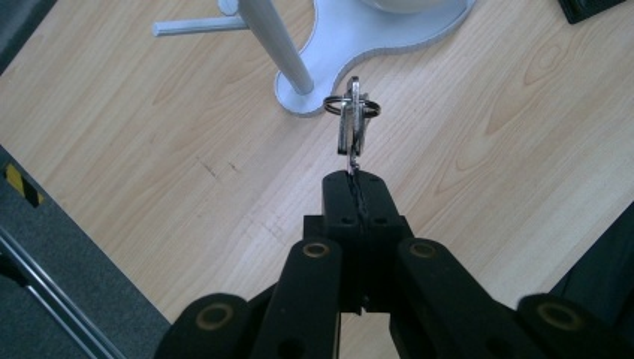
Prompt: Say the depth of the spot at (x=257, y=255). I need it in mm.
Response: 325 mm.

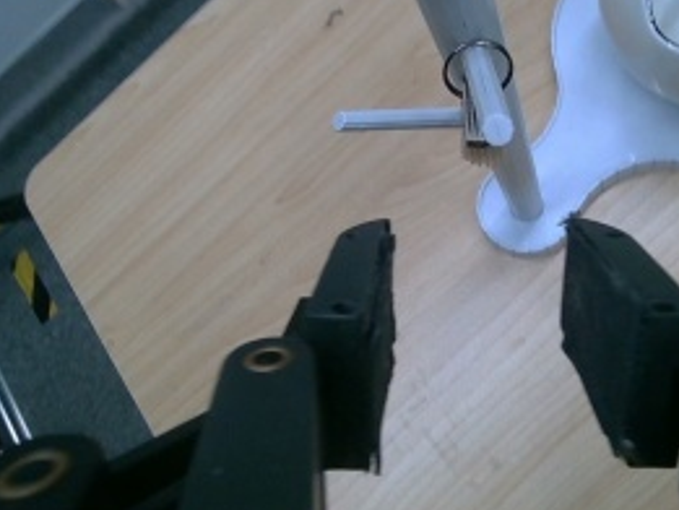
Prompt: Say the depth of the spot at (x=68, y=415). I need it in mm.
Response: 1238 mm.

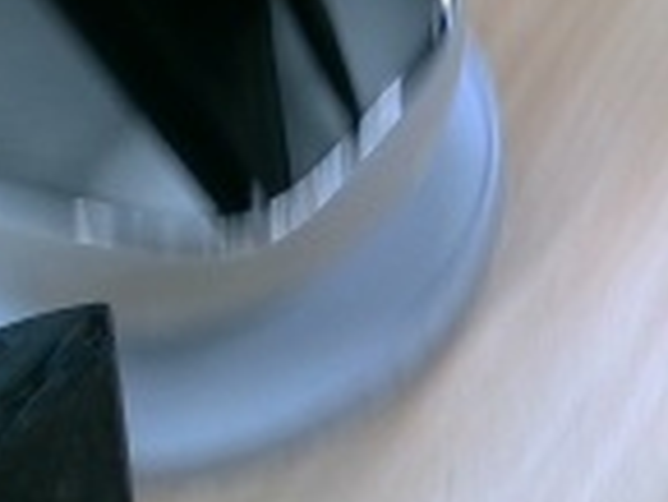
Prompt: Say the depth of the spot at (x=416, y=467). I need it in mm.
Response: 220 mm.

